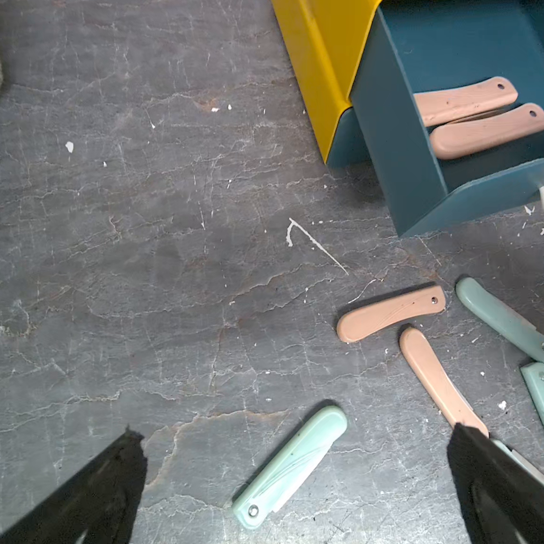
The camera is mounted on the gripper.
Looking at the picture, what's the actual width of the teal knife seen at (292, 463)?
2.7 centimetres

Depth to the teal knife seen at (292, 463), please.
22.7 centimetres

